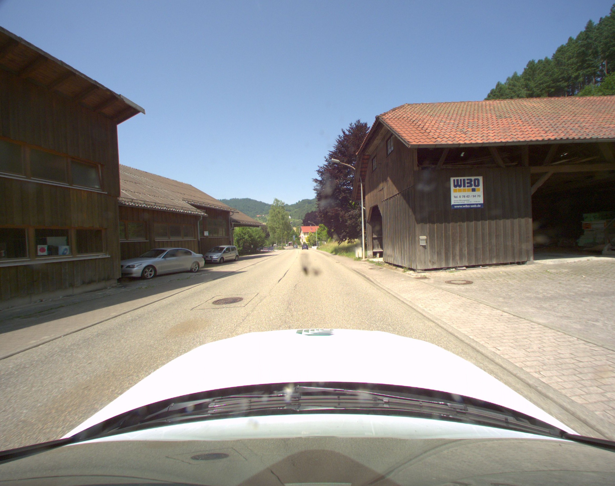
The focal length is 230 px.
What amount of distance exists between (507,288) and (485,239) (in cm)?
370

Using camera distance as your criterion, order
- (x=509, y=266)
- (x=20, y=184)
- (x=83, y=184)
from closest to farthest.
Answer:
1. (x=20, y=184)
2. (x=83, y=184)
3. (x=509, y=266)

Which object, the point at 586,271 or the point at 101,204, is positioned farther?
the point at 101,204

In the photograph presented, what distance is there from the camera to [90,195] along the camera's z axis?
27.3 feet

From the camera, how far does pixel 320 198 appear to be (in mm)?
26079

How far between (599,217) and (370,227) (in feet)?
41.2

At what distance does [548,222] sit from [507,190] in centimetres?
1311

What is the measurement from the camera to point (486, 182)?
931cm

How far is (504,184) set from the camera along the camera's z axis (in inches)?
365

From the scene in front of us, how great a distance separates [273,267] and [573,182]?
1684cm

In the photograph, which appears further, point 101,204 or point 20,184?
point 101,204

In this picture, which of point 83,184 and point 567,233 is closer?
point 83,184

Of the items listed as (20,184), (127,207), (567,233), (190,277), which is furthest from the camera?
(567,233)

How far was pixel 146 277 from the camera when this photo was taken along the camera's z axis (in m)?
10.6

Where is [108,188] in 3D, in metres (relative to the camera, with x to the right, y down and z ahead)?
(-7.91, -2.03, 8.94)

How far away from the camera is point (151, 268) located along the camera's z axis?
10.8m

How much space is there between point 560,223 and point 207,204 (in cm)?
2882

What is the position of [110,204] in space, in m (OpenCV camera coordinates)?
(-7.86, -1.42, 9.00)

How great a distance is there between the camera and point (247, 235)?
45793mm

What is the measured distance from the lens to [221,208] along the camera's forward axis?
23510 mm

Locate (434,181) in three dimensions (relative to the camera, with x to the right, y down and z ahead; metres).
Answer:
(4.95, -2.39, 9.28)

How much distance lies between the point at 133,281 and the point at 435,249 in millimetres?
13013

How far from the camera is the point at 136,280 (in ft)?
34.3
